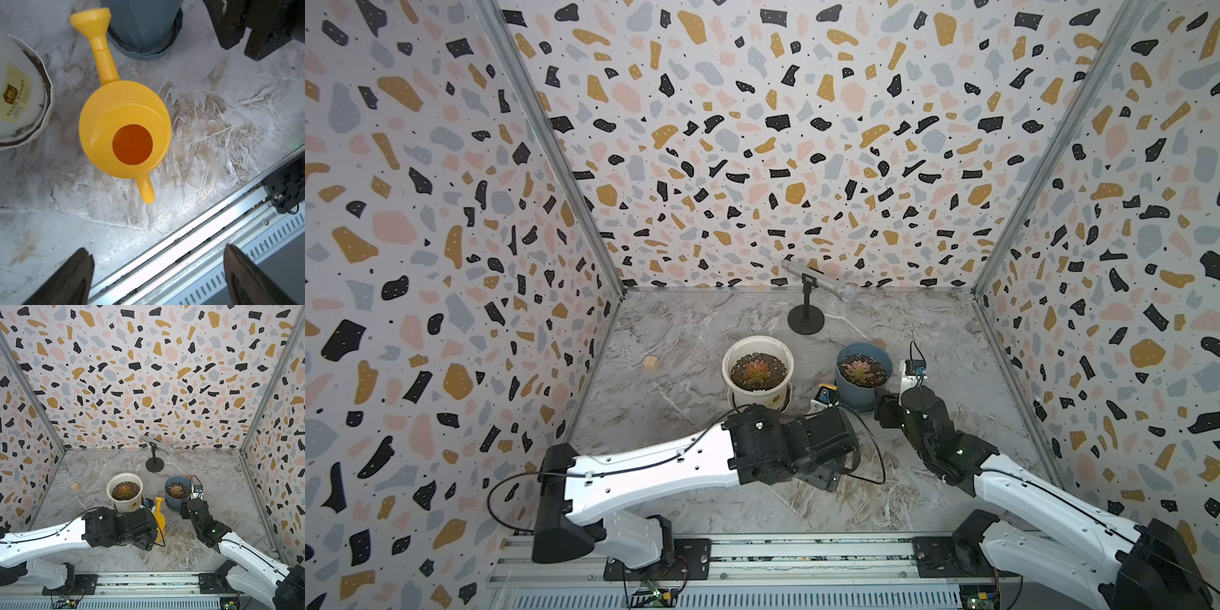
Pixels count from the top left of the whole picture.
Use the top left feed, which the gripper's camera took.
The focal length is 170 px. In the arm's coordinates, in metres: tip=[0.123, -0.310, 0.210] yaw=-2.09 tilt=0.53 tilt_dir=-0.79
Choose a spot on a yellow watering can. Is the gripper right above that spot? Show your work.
Yellow watering can: pixel (123, 126)
Going straight down, the gripper lands at: (140, 195)
Offset right in the image: about -0.023 m
Offset up in the image: about 0.083 m
Image right, in the arm's axes = (cos(yaw), sin(yaw)) = (cos(-2.09), sin(-2.09)) = (-0.496, -0.868)
Image up, in the arm's axes = (-sin(yaw), cos(yaw)) = (0.868, -0.496)
Move = offset right * image right + offset up * image up = -0.023 * (-0.496, -0.868) + 0.083 * (0.868, -0.496) = (0.083, -0.021) m
Target = tip + move = (0.123, -0.310) + (0.083, -0.021) = (0.206, -0.331) m
Distance to move = sqrt(0.083^2 + (-0.021)^2) = 0.086 m
Lined up (within 0.02 m)? 0.086 >= 0.02, so no
